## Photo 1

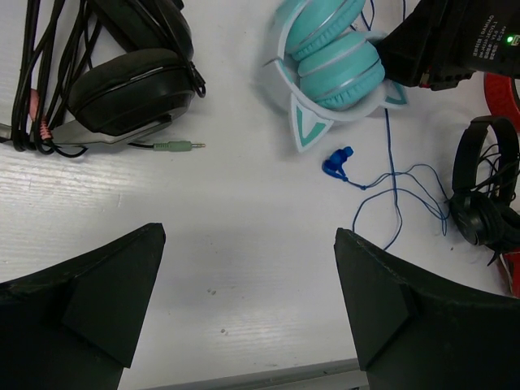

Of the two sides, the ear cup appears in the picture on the right.
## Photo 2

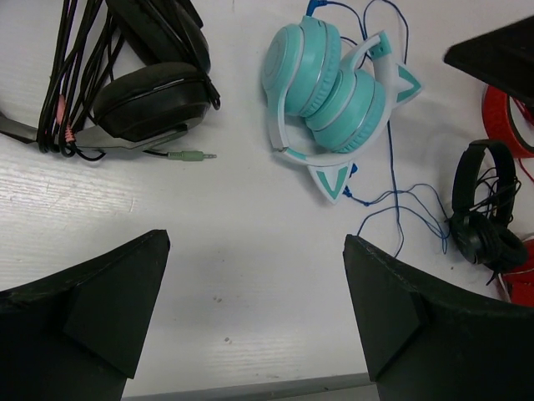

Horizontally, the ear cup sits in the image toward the left.
